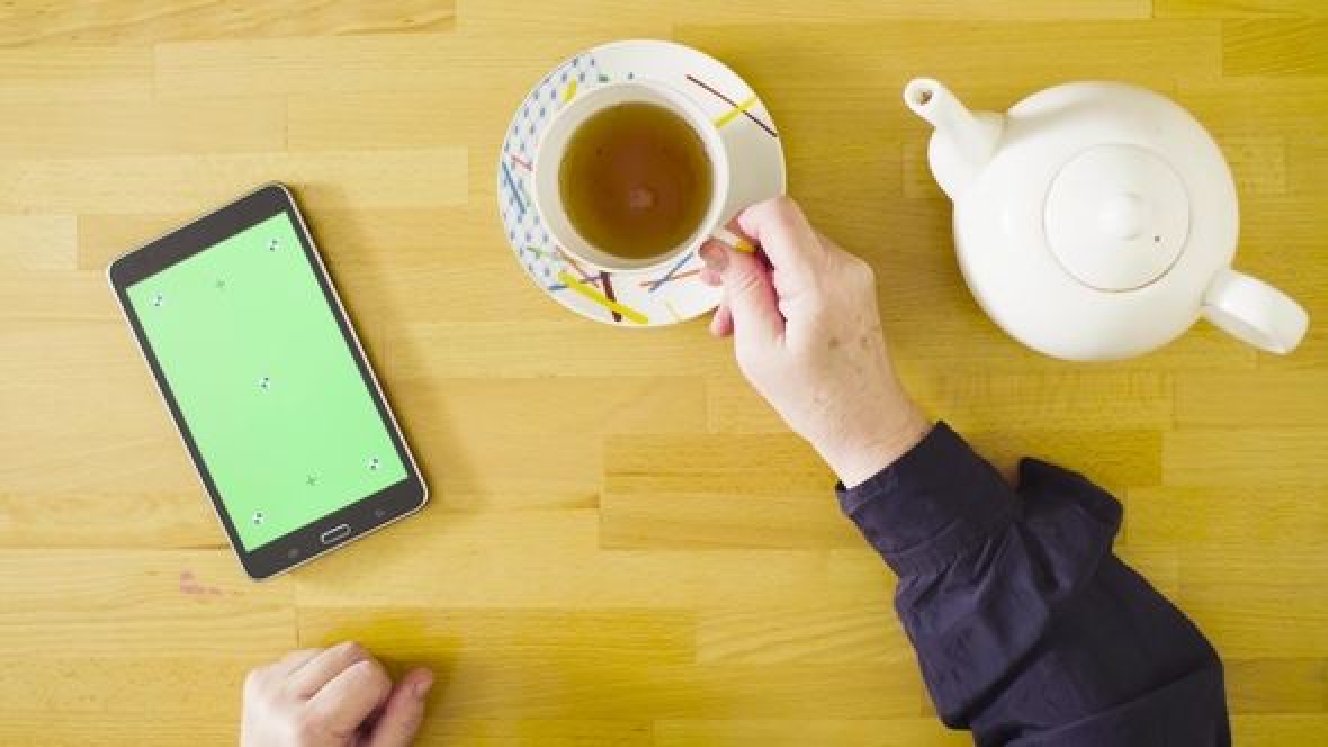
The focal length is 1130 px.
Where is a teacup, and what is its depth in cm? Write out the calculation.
Location: (631, 178)
Opposite edges: (534, 176), (728, 178)
Size in pixels = √((728 − 534)² + (178 − 176)²) = 194 px
True size ≈ 10.2 cm
Depth = focal length × true size / size in pixels = 1130 × 10.2 / 194 = 59.4 cm
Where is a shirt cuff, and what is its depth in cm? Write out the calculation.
Location: (930, 505)
Opposite edges: (858, 527), (1005, 482)
Size in pixels = √((1005 − 858)² + (527 − 482)²) = 154 px
True size ≈ 7.9 cm
Depth = focal length × true size / size in pixels = 1130 × 7.9 / 154 = 58.0 cm
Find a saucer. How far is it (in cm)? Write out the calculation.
Location: (685, 273)
Opposite edges: (559, 302), (712, 59)
Size in pixels = √((712 − 559)² + (302 − 59)²) = 287 px
True size ≈ 15.4 cm
Depth = focal length × true size / size in pixels = 1130 × 15.4 / 287 = 60.6 cm
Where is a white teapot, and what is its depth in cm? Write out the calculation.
Location: (1099, 223)
Opposite edges: (905, 97), (1302, 336)
Size in pixels = √((1302 − 905)² + (336 − 97)²) = 463 px
True size ≈ 20.9 cm
Depth = focal length × true size / size in pixels = 1130 × 20.9 / 463 = 51.0 cm
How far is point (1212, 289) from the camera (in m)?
0.507
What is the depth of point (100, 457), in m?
0.678
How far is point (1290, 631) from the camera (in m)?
0.644
